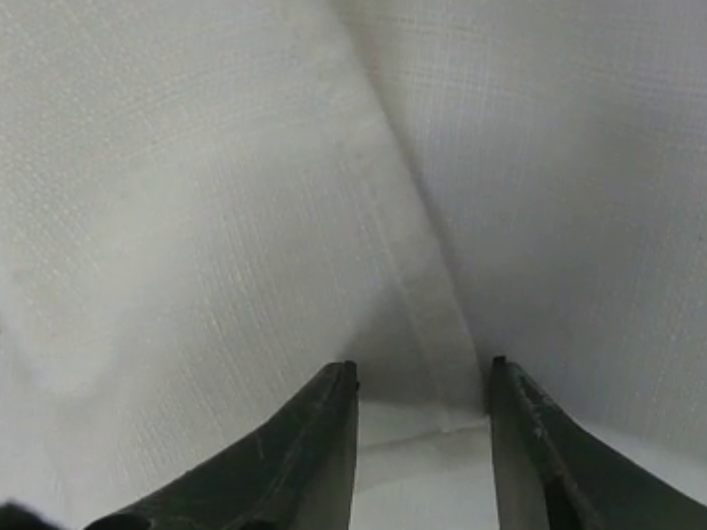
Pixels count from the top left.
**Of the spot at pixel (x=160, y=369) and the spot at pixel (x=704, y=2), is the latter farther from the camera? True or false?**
false

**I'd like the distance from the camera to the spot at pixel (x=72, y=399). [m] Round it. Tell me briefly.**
Somewhere near 0.18m.

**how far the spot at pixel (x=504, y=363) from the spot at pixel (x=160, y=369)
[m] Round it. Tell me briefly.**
Estimated: 0.07m.

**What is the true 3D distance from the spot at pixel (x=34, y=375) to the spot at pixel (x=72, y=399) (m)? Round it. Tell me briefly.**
Just about 0.01m.

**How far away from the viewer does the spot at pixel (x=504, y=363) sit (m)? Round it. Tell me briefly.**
The camera is 0.14m from the spot at pixel (x=504, y=363).

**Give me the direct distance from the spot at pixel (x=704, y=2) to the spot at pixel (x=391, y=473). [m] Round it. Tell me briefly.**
Roughly 0.11m in a straight line.

